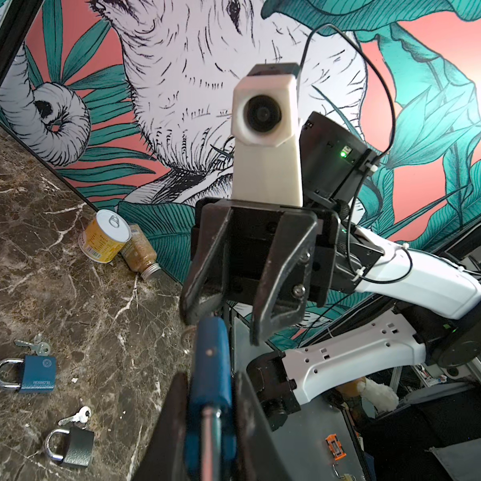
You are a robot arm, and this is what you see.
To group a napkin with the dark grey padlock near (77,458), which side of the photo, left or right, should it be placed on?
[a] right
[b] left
b
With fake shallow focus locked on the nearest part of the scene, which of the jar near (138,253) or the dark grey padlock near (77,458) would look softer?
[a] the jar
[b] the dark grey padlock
a
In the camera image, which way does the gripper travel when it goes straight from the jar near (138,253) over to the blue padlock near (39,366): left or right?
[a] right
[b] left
b
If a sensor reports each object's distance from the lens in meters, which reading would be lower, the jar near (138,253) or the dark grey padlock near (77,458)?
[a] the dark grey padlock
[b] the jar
a
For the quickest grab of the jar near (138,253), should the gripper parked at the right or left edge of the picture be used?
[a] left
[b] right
a
